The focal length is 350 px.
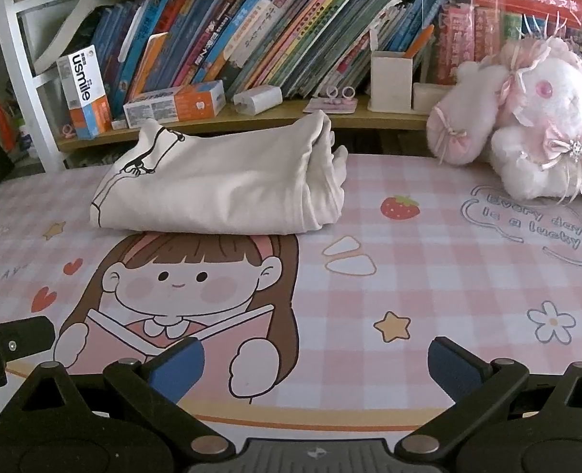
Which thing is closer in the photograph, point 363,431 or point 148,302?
point 363,431

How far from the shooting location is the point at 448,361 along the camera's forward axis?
100 mm

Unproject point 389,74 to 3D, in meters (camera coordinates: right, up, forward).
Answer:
(0.116, 0.198, 0.391)

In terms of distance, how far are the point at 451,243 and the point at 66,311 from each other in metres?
0.348

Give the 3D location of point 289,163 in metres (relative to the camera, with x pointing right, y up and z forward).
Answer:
(-0.002, 0.069, 0.330)

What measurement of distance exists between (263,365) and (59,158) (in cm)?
54.8

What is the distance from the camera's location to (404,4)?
1.245 feet

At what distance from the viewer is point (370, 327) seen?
23.4 cm

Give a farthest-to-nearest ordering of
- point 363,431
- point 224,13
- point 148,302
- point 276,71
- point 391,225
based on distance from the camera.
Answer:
point 276,71 → point 224,13 → point 391,225 → point 148,302 → point 363,431

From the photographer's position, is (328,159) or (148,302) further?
(328,159)

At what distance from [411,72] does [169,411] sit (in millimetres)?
431

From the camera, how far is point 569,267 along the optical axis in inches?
9.69

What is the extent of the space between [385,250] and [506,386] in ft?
0.756

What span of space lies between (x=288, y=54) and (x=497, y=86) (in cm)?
27.8

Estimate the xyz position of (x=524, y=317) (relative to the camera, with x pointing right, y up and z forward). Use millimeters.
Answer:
(172, -59, 219)

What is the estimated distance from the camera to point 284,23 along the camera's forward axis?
1.397 feet

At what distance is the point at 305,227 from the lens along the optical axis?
0.301m

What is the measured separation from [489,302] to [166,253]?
0.913 ft

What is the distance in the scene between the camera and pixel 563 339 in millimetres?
196

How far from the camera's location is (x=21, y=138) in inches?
22.10

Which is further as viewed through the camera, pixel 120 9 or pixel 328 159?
pixel 120 9

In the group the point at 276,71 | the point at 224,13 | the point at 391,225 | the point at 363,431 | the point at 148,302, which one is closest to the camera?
the point at 363,431

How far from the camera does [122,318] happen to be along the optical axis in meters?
0.262
